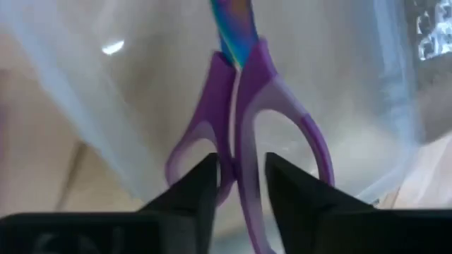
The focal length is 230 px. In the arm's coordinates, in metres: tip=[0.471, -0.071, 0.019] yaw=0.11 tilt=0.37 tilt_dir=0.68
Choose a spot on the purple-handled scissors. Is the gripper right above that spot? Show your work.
Purple-handled scissors: pixel (240, 134)
Going straight down, the gripper lands at: (248, 166)
Gap right in the picture: about -0.005 m
Gap up in the picture: about 0.017 m
Picture right, in the arm's axes = (cos(yaw), sin(yaw)) = (cos(0.11), sin(0.11)) = (0.994, 0.110)
Picture up, in the arm's axes = (-sin(yaw), cos(yaw)) = (-0.110, 0.994)
Move = gap right * picture right + gap up * picture up = -0.005 * (0.994, 0.110) + 0.017 * (-0.110, 0.994) = (-0.007, 0.016) m
Goal = tip + move = (0.471, -0.071) + (-0.007, 0.016) = (0.464, -0.055) m
Length of the move = sqrt((-0.007)^2 + 0.016^2) = 0.017 m
Lined up (within 0.02 m)? 0.017 < 0.02, so yes
